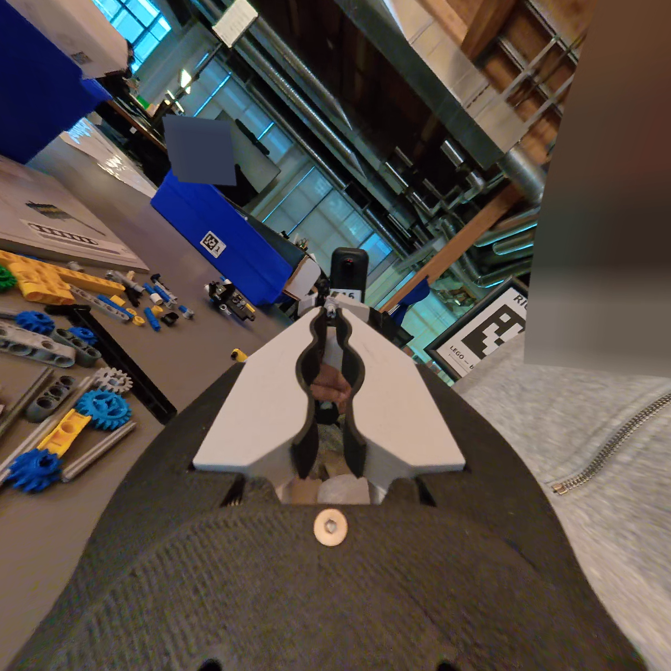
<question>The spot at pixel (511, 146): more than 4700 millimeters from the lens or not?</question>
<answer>no</answer>
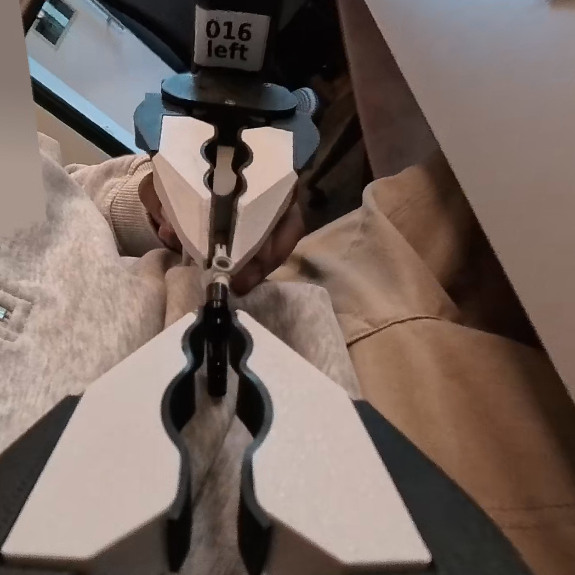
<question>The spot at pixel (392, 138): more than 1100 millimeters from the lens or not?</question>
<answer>no</answer>
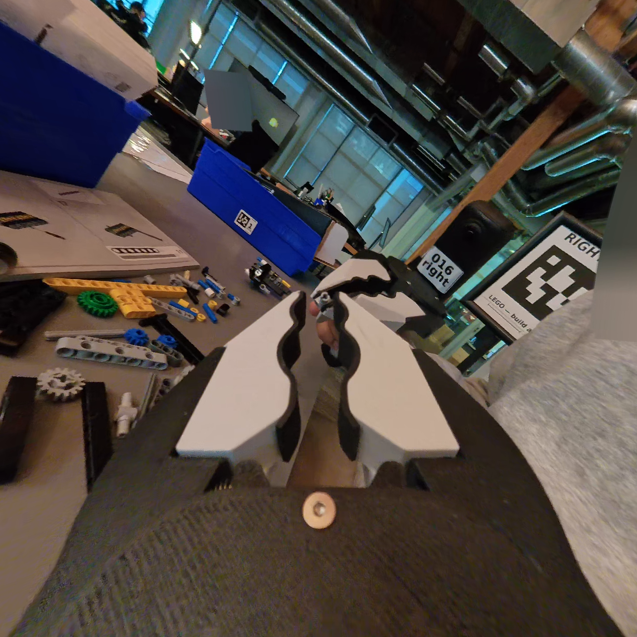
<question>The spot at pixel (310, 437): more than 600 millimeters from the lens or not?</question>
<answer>no</answer>
